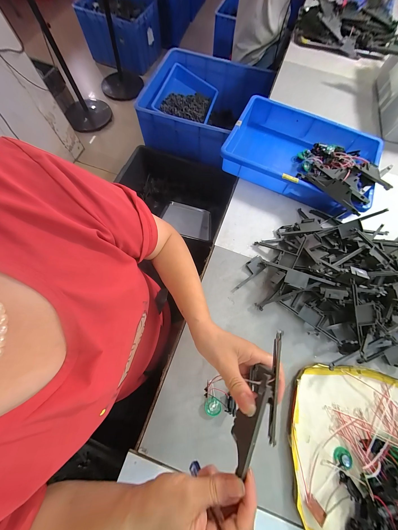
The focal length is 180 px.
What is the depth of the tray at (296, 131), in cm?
48.2
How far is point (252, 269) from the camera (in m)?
0.40
